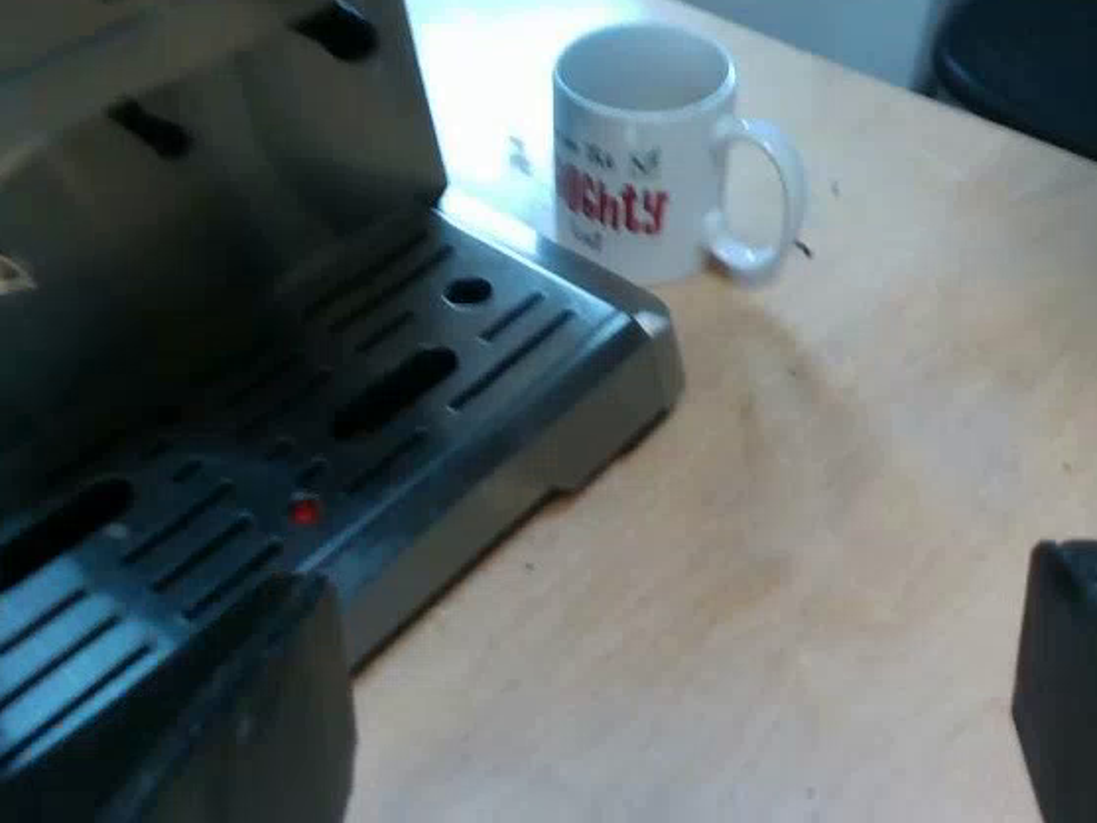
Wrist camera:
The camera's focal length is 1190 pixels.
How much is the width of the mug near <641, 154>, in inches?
My estimate is 4 inches.
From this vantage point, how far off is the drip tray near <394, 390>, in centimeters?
The drip tray near <394, 390> sits about 42 centimeters away.
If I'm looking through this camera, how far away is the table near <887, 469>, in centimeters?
48 centimeters.
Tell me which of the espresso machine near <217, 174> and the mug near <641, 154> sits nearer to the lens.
Should be the espresso machine.
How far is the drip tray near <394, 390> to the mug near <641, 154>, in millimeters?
Best guess: 149 millimeters.
